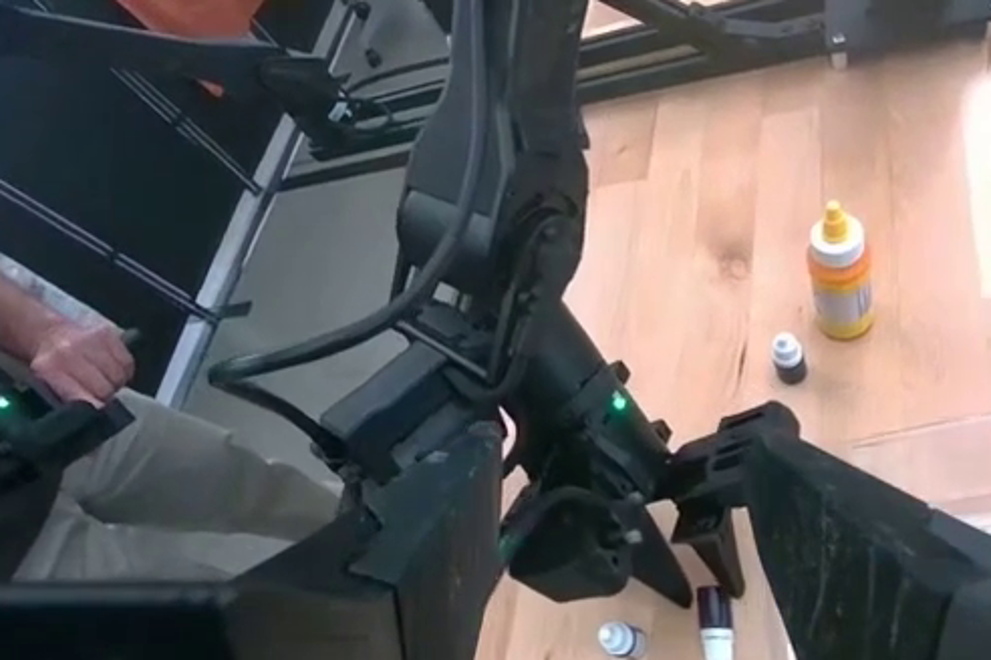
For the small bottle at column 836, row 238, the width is 3.1 centimeters.
